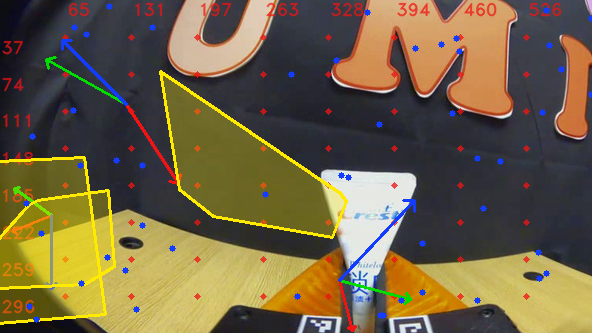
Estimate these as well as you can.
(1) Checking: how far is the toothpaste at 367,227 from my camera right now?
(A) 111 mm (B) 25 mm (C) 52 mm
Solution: (A) 111 mm
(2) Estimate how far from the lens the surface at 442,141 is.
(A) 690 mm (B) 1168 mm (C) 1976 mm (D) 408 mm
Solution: (D) 408 mm
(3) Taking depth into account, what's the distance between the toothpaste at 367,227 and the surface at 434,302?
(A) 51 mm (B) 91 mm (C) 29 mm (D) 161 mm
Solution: (A) 51 mm
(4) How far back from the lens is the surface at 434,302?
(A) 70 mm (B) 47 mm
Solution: (A) 70 mm
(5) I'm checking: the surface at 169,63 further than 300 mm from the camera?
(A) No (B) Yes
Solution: (B) Yes
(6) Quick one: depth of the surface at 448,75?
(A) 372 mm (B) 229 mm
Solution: (A) 372 mm
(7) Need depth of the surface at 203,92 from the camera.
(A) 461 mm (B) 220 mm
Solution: (A) 461 mm
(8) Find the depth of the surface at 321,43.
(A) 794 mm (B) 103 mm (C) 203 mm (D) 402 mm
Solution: (D) 402 mm
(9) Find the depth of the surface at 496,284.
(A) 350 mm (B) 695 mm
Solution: (A) 350 mm
